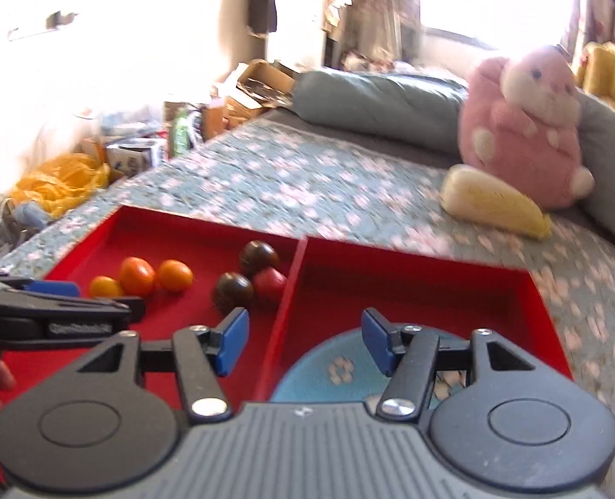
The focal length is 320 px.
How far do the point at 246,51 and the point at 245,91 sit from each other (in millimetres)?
424

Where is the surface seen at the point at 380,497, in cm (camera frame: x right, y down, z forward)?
(1.1, 3.6, 3.6)

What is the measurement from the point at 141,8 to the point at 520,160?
1622mm

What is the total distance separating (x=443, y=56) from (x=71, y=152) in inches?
92.06

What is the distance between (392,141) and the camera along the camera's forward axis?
0.736 metres

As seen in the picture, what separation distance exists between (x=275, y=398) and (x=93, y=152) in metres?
1.315

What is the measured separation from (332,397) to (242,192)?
0.337m

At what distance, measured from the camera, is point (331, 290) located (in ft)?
1.030

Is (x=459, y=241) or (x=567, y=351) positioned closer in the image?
(x=567, y=351)

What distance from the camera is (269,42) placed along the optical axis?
1.940m

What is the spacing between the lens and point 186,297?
294 mm

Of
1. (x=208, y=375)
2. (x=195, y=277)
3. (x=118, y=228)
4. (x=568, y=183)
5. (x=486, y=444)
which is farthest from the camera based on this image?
(x=568, y=183)

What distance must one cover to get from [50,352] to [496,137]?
735 mm

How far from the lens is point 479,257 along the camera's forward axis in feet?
1.289

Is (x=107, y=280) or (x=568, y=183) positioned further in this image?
(x=568, y=183)

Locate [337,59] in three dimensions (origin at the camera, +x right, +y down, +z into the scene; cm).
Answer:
(21.2, -133.1, 197.1)

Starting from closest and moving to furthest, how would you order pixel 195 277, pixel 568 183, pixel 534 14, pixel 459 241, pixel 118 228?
pixel 195 277
pixel 118 228
pixel 459 241
pixel 568 183
pixel 534 14

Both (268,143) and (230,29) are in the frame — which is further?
(230,29)

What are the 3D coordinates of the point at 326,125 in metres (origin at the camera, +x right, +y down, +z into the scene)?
(0.047, -0.308, 0.760)

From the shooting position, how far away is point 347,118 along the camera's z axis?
72.6 cm

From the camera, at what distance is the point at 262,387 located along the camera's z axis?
0.177 metres

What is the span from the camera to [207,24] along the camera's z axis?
148.7 cm

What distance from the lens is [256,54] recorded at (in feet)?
6.744
